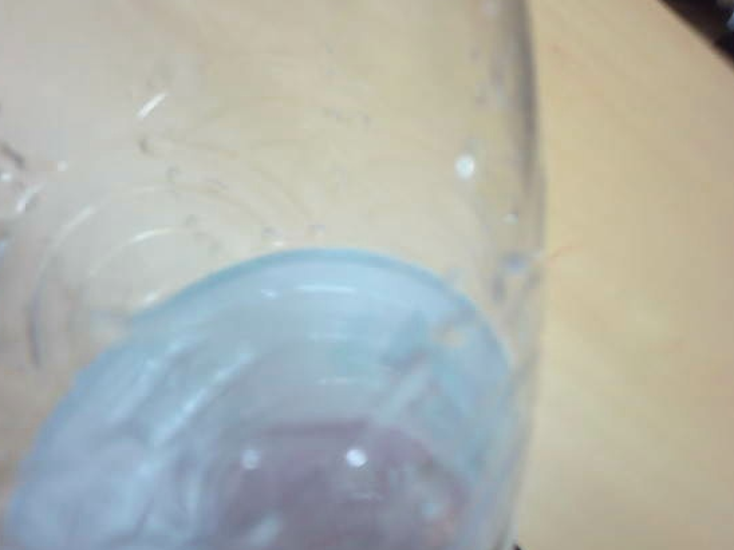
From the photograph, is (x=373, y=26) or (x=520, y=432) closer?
(x=520, y=432)

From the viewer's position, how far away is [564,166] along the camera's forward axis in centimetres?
39.5

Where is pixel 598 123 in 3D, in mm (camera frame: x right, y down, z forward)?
(168, -110, 438)

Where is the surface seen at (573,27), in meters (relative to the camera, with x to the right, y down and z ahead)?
(0.167, -0.200, 0.490)

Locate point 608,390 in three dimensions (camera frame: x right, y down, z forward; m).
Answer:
(0.127, 0.060, 0.314)

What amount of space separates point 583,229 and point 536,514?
0.604 ft

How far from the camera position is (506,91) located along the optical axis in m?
0.404

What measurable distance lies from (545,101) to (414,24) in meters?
0.105

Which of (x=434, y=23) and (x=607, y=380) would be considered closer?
(x=607, y=380)

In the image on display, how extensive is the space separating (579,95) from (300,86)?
226 millimetres

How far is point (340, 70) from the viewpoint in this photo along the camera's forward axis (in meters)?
0.349

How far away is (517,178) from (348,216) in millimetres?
126

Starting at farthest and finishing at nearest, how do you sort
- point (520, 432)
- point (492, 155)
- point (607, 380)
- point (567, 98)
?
point (567, 98), point (492, 155), point (607, 380), point (520, 432)

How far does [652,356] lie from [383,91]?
0.714 feet

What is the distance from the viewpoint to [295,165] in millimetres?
302

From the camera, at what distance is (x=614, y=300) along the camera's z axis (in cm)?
35.2

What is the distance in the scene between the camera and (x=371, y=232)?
0.301 metres

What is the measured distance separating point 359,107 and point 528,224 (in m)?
0.118

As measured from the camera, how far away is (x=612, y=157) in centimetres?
42.6

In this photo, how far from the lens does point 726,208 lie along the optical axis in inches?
18.10

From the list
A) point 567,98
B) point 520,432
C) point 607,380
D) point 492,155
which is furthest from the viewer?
point 567,98

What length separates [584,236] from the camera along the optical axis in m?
0.369

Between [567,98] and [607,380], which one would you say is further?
[567,98]
